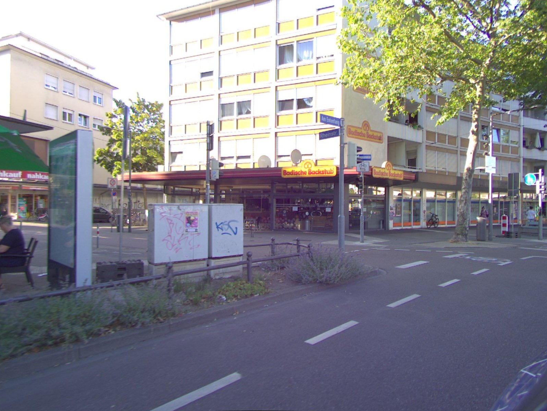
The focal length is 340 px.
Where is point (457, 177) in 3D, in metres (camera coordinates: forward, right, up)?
(23.36, 12.34, 1.78)

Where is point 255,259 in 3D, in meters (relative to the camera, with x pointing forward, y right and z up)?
(10.32, -0.54, -1.56)

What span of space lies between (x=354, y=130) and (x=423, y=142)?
8.00m

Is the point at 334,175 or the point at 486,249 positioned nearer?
the point at 486,249

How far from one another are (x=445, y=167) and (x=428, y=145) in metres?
2.80

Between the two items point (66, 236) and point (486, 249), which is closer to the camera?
point (486, 249)

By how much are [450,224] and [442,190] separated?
2.76m

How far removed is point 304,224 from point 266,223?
126 inches

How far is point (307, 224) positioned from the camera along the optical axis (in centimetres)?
2100

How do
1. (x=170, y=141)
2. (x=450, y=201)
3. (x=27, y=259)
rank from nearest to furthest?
(x=27, y=259) < (x=170, y=141) < (x=450, y=201)

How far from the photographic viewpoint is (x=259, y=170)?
19150 millimetres

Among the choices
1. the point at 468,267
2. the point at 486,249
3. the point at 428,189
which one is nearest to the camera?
the point at 468,267

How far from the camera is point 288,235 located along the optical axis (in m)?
18.0

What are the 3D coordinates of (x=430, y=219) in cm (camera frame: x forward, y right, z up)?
(2610, 1177, -97)

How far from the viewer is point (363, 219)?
22969mm

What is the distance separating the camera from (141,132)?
2898cm

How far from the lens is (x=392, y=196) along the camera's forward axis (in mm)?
22990

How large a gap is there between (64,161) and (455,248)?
37878mm

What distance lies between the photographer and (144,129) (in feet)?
90.4

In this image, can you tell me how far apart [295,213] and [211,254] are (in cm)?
1666

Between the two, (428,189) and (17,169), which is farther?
(428,189)

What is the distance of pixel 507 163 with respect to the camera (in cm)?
3158

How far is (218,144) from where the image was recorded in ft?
74.4
